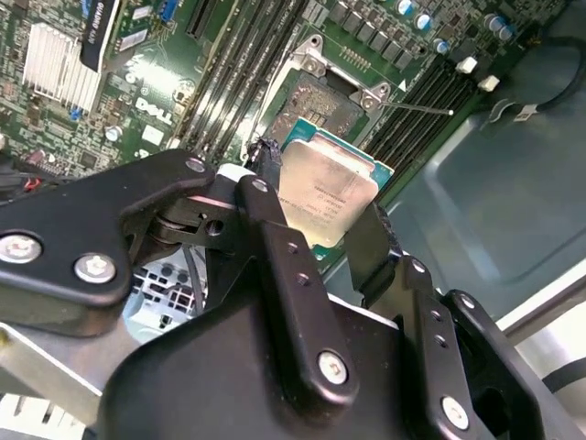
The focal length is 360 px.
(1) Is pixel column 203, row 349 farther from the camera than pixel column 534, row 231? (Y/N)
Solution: N.
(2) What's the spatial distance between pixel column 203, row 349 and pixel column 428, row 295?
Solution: 0.069 m.
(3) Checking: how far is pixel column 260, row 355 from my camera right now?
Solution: 0.067 m.
